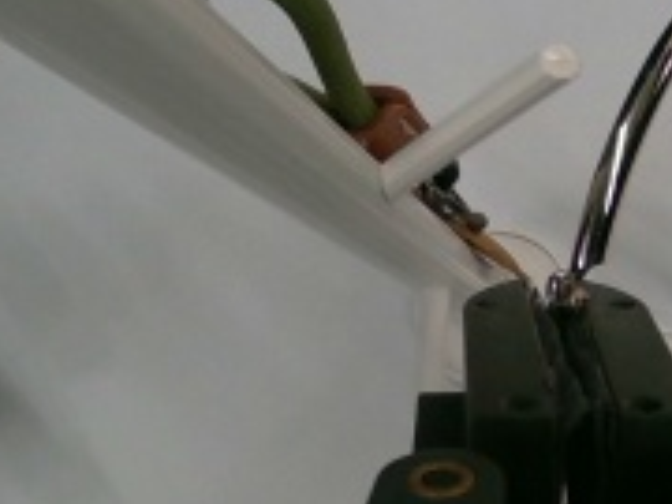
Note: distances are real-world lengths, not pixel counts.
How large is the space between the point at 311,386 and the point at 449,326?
0.116m

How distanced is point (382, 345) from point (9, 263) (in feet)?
0.629

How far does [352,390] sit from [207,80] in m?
0.212

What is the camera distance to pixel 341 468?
30.7 cm

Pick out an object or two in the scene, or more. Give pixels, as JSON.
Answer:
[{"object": "key ring", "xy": [651, 91]}]

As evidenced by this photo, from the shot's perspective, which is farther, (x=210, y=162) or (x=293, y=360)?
(x=293, y=360)

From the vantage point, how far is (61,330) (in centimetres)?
38.1

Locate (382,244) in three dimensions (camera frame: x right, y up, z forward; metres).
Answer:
(0.011, 0.002, 0.183)

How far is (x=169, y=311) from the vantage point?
35.9 cm

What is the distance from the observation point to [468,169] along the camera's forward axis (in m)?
0.314

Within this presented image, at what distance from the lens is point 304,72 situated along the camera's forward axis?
1.177 ft

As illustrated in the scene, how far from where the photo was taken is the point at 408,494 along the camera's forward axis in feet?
0.226

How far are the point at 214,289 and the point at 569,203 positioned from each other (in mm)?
151

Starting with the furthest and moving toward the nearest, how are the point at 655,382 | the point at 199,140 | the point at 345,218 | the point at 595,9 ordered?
the point at 595,9, the point at 345,218, the point at 199,140, the point at 655,382

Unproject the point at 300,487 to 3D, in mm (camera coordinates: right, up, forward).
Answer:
(-13, -90, 313)

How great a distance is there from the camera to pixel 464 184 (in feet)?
1.026

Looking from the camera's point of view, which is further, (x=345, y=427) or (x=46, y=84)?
(x=46, y=84)

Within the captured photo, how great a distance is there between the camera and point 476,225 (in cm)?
22.5
